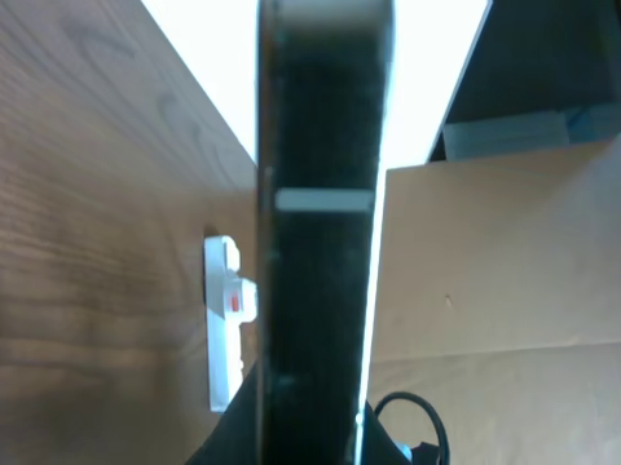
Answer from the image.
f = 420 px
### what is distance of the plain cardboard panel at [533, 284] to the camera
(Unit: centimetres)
About 85.5 cm.

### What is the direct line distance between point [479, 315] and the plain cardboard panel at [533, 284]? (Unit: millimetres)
About 125 mm.

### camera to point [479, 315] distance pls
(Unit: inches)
About 34.0 in.

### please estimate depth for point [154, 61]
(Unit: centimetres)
About 42.9 cm.

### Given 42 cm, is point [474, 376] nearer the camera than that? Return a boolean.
False

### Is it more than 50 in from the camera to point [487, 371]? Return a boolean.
False

